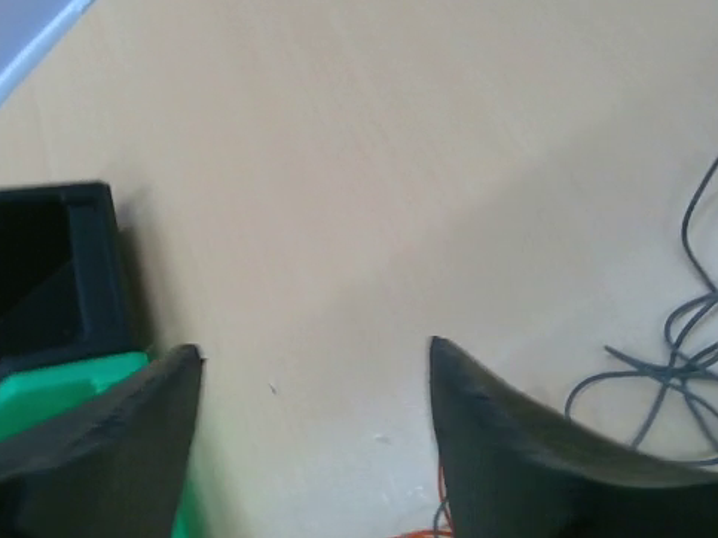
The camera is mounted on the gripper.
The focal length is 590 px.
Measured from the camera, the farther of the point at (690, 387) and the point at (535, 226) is the point at (535, 226).
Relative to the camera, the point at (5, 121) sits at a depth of 0.508m.
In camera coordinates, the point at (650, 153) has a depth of 0.239m.
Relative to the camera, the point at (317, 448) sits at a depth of 0.285m.
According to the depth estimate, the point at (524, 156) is 0.264m from the camera.
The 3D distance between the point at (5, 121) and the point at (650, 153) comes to 0.516m.
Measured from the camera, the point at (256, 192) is 0.339m away.
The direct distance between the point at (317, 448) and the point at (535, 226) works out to 0.146m.
